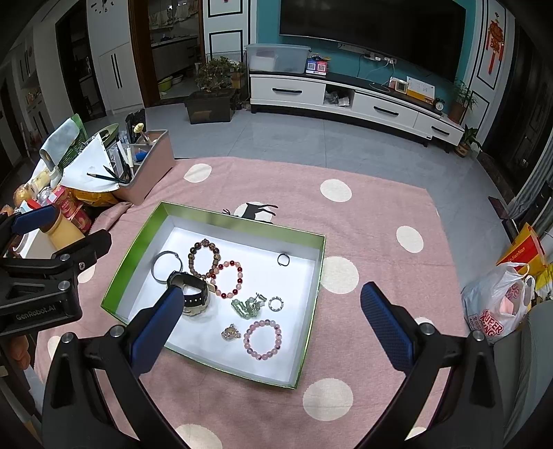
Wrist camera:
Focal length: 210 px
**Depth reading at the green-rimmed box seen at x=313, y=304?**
0.24 metres

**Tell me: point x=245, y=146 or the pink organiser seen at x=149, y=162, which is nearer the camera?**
the pink organiser seen at x=149, y=162

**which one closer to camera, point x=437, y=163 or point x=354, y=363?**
point x=354, y=363

